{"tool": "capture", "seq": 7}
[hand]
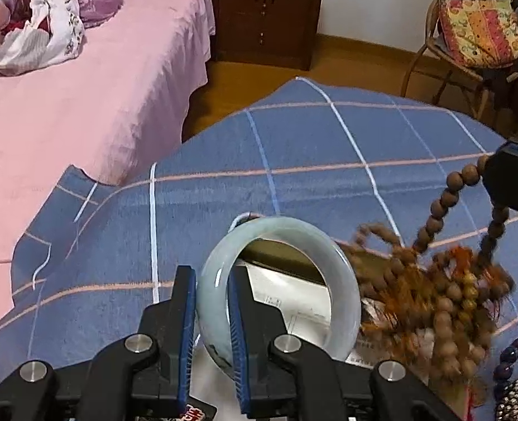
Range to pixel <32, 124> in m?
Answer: About 0.505 m.
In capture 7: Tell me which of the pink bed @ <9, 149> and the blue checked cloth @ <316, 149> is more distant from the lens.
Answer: The pink bed.
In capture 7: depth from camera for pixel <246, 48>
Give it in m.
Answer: About 1.563 m.
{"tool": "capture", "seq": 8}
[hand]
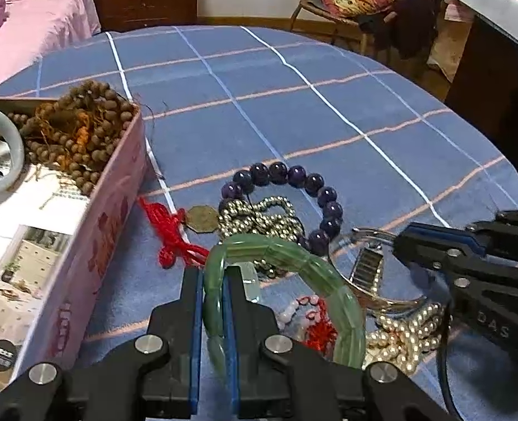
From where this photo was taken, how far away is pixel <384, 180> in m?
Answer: About 0.261 m.
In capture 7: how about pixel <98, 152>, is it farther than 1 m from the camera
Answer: No.
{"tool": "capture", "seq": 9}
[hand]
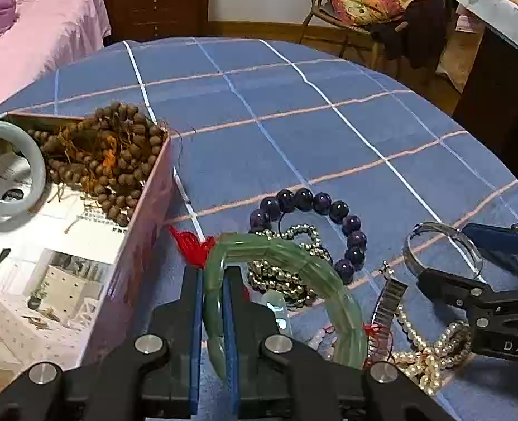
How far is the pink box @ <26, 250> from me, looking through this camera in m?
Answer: About 0.182 m.
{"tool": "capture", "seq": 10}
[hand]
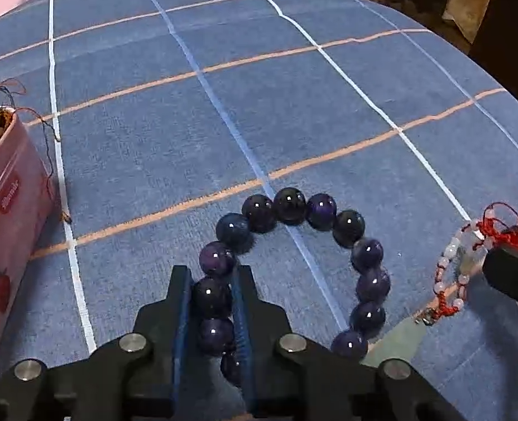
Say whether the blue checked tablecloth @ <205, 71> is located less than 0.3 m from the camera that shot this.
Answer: Yes.
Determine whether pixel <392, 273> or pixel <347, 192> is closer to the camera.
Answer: Pixel <392, 273>.
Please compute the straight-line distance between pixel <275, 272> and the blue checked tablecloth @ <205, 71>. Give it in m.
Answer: About 0.132 m.
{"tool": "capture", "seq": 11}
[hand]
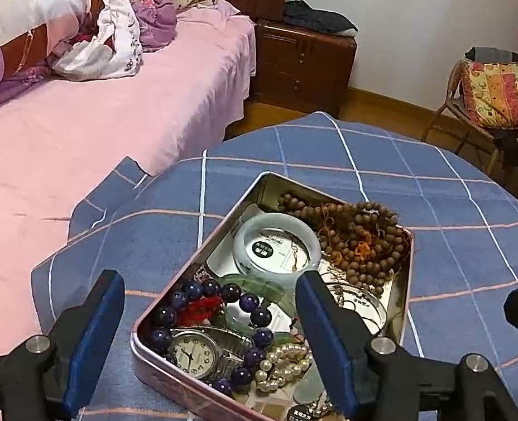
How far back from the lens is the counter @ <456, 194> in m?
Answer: About 0.415 m.
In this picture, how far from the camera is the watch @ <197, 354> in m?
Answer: About 0.192 m.
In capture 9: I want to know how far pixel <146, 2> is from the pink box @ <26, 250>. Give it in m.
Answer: About 1.632 m.
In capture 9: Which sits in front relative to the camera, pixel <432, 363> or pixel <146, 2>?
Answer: Pixel <432, 363>.
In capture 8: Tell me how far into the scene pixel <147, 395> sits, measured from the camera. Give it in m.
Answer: About 0.065 m.
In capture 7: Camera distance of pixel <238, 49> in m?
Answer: About 1.570 m.
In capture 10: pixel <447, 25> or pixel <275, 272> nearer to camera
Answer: Pixel <275, 272>.
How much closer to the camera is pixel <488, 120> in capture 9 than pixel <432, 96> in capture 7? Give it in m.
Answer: 0.639 m.
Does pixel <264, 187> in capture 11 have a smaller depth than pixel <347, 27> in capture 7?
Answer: Yes.
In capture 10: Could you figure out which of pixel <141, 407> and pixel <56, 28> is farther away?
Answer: Pixel <56, 28>.
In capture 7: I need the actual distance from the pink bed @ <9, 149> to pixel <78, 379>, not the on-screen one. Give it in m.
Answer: About 0.552 m.
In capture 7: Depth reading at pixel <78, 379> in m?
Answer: About 0.066 m.
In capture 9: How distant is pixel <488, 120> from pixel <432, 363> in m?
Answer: About 1.231 m.
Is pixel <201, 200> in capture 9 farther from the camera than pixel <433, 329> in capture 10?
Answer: Yes.
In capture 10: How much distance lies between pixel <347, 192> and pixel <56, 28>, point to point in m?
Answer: About 0.248 m.
